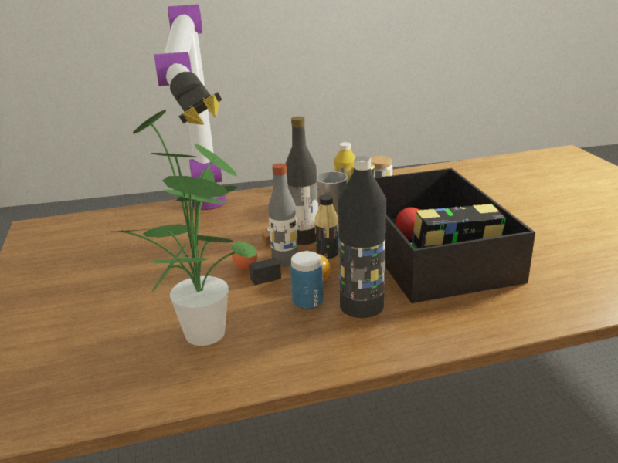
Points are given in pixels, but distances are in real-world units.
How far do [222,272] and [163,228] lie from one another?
23.0cm

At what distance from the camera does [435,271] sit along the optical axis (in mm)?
1193

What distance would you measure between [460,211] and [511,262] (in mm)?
147

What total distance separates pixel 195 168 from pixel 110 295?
0.464 metres

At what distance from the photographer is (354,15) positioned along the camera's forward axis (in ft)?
11.563

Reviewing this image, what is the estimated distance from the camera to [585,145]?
4.202 metres

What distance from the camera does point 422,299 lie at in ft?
3.989

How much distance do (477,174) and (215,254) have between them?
33.69 inches

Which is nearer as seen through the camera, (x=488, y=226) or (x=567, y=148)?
(x=488, y=226)

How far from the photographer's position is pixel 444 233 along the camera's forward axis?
4.069 ft

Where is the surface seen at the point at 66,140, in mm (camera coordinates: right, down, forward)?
(-1418, -534, 3533)

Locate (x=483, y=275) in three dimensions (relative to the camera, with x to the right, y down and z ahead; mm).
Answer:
(355, 90, 1228)

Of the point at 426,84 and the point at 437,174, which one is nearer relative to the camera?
the point at 437,174

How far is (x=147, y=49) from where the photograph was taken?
3396 millimetres

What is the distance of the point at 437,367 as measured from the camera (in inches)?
41.32

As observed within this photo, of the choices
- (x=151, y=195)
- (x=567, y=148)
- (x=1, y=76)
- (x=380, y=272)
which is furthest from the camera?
(x=151, y=195)

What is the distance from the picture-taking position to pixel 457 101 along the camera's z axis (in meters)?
3.881
